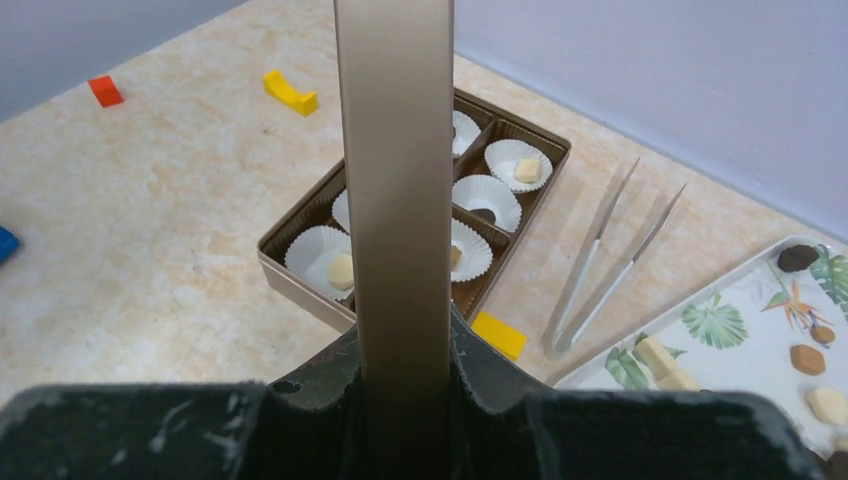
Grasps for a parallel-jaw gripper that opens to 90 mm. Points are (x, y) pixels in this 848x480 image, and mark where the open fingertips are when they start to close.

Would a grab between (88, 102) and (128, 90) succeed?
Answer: Yes

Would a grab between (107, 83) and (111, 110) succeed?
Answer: Yes

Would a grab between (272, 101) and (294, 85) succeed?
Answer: Yes

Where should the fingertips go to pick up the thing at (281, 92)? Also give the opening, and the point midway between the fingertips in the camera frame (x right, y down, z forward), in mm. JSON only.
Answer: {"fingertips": [[277, 106], [302, 90]], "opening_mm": 45, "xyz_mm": [-179, -193, 575]}

